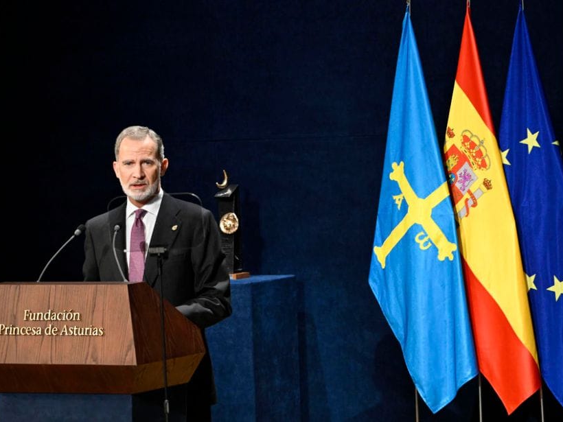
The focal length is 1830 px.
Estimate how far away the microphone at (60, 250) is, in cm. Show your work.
Edges: (84, 225), (35, 281)
Real size across the line of sight ≈ 20.5 cm
Size in the image = √((84 − 35)² + (281 − 225)²) = 74 px
Depth = focal length × real size / size in the image = 1830 × 20.5 / 74 = 507.0 cm
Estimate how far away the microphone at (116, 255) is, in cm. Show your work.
Edges: (114, 225), (122, 281)
Real size across the line of sight ≈ 17.6 cm
Size in the image = √((122 − 114)² + (281 − 225)²) = 57 px
Depth = focal length × real size / size in the image = 1830 × 17.6 / 57 = 565.1 cm
